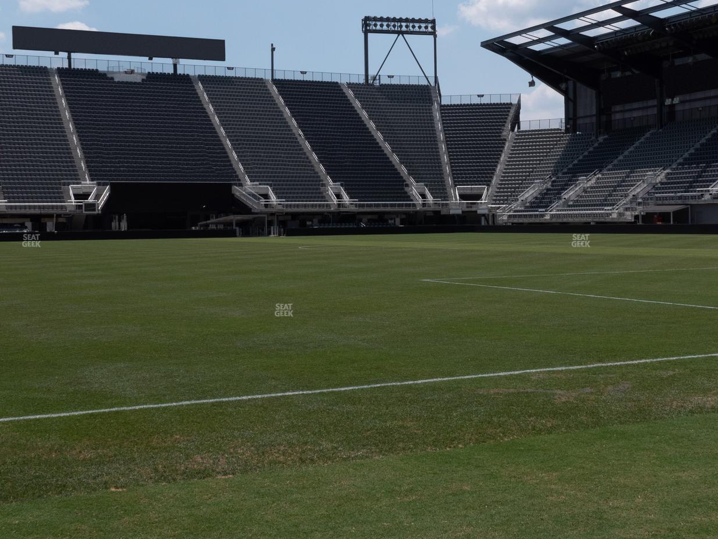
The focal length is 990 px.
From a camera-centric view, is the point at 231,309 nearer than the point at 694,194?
Yes

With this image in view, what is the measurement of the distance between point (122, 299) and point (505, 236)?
47.1m

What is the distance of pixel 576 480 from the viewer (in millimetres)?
6008

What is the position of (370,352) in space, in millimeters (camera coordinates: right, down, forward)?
(145, 978, 11670)

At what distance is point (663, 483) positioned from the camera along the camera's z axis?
230 inches

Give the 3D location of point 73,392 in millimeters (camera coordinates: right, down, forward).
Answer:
(-2668, 1152, 9456)

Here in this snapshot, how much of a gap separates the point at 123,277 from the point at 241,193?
177 ft

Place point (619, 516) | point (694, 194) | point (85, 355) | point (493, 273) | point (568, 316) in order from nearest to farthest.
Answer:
point (619, 516) → point (85, 355) → point (568, 316) → point (493, 273) → point (694, 194)

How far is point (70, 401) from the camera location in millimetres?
9003

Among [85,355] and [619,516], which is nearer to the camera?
[619,516]

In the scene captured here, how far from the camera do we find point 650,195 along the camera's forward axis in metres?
69.6

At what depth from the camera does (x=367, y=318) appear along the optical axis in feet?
50.4

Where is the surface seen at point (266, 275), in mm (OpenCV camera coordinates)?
(-2450, 154, 26491)

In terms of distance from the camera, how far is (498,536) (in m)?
5.05

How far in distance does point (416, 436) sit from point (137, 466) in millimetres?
1992

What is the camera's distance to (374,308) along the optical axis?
16904 mm

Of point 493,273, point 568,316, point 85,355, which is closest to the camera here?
point 85,355

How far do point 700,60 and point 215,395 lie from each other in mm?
76046

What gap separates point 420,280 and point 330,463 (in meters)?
17.3

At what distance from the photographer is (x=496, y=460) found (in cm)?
657

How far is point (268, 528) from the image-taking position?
5.28 m

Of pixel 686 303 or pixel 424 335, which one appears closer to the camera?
pixel 424 335

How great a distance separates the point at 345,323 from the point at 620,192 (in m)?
62.5
